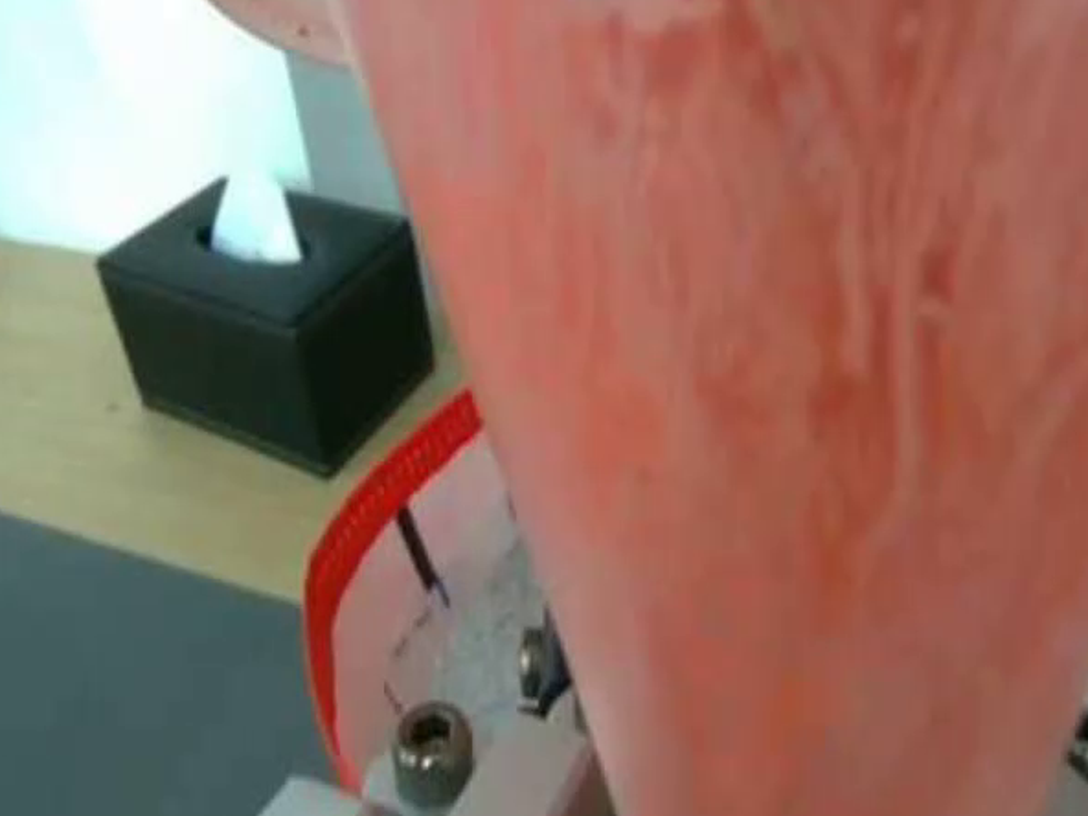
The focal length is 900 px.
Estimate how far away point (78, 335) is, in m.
0.775
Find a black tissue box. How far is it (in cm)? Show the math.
Pixel: (289, 359)
Opposite edges: (115, 249), (428, 372)
Apparent size = sqrt((428 - 115)**2 + (372 - 249)**2) = 336 px
Actual size ~ 23.0 cm
Depth = focal length * actual size / apparent size = 900 * 23.0 / 336 = 61.6 cm
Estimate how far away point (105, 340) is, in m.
0.760
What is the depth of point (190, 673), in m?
0.501
